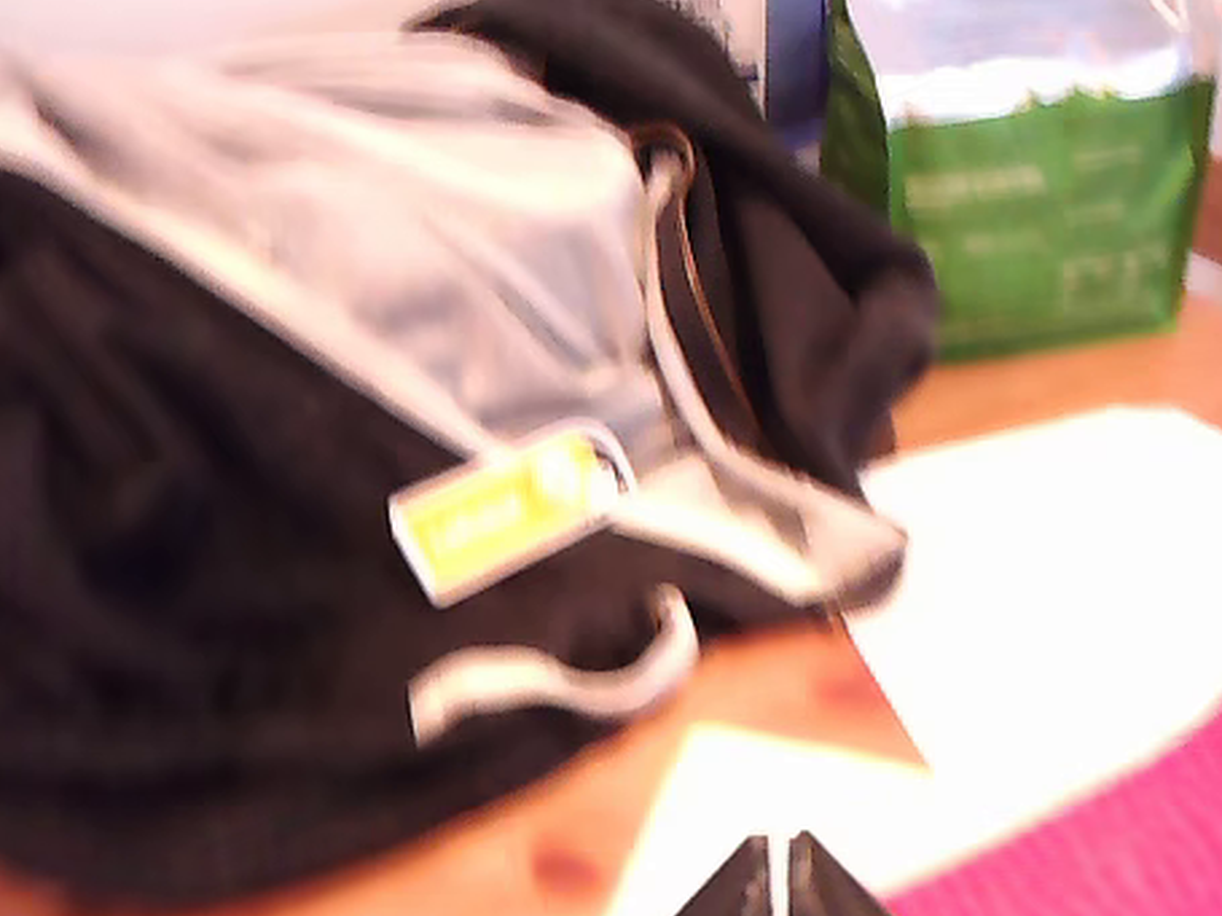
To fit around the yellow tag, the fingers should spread 5 centimeters.
